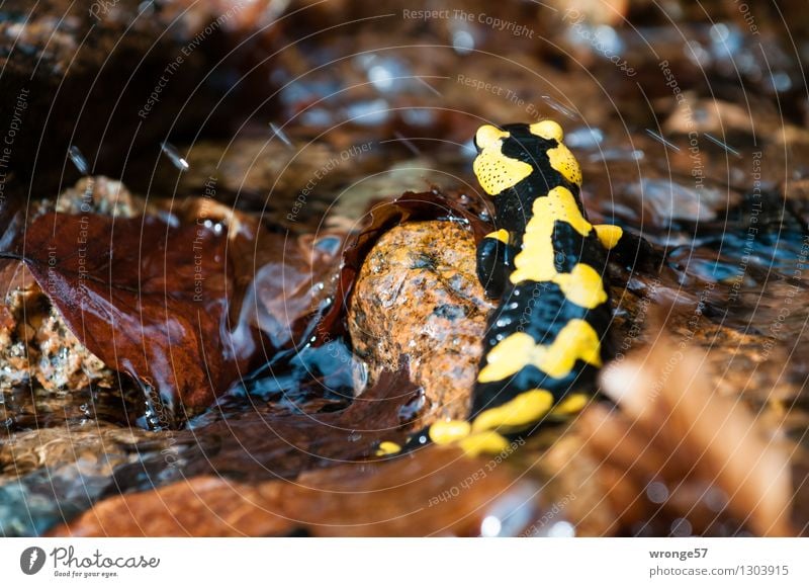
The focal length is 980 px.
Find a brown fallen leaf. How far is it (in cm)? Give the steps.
Location: (330, 503)
Endpoints: (55, 531), (536, 491)
Span in pixels = √((536 − 55)² + (531 − 491)²) = 483 px
True span ≈ 10.3 cm
Distance from the camera = focal length × true span / span in pixels = 980 × 10.3 / 483 = 20.9 cm
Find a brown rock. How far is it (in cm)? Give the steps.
Location: (424, 312)
Endpoints: (408, 223), (442, 417)
Span in pixels = √((442 − 408)² + (417 − 223)²) = 197 px
True span ≈ 5.0 cm
Distance from the camera = focal length × true span / span in pixels = 980 × 5.0 / 197 = 24.9 cm
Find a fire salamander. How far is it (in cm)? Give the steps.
Location: (534, 290)
Endpoints: (504, 448), (549, 120)
Span in pixels = √((549 − 504)² + (448 − 120)²) = 331 px
True span ≈ 8.3 cm
Distance from the camera = focal length × true span / span in pixels = 980 × 8.3 / 331 = 24.6 cm
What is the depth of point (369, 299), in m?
0.26
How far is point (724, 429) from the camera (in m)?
0.20
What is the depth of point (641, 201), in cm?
33.1
